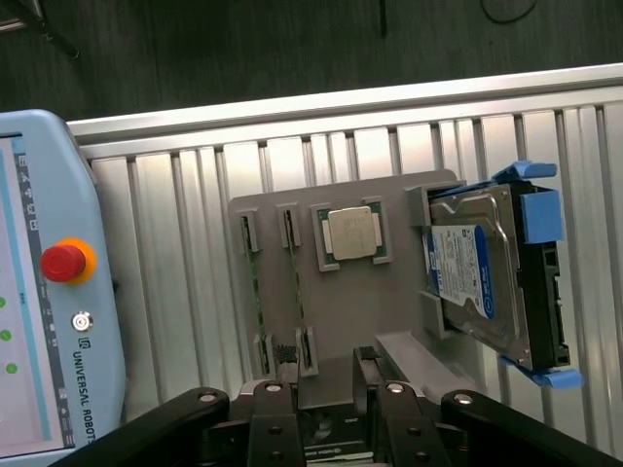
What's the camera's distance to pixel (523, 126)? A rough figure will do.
14 in
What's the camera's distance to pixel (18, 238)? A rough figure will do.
12 in
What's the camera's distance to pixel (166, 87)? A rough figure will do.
46 in
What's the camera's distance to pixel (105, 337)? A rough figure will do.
12 in
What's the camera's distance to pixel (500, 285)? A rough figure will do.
9 in
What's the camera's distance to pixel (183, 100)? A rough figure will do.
46 in
